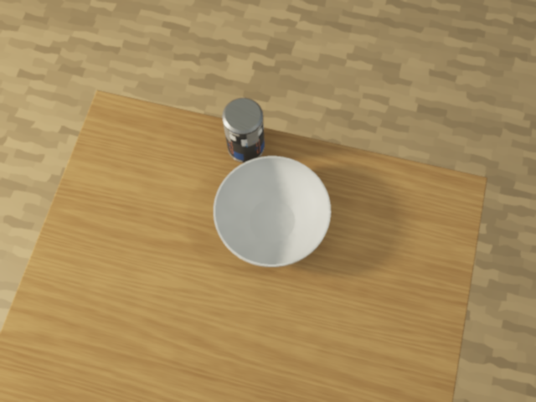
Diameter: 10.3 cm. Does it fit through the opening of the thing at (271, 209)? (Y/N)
Y.
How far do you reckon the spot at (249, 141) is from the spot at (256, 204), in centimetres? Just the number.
11.5
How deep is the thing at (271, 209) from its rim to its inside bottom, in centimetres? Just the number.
5.4
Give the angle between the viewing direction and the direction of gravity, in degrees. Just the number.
21
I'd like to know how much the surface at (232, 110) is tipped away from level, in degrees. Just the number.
0
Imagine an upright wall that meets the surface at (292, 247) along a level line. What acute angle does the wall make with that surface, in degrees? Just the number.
60
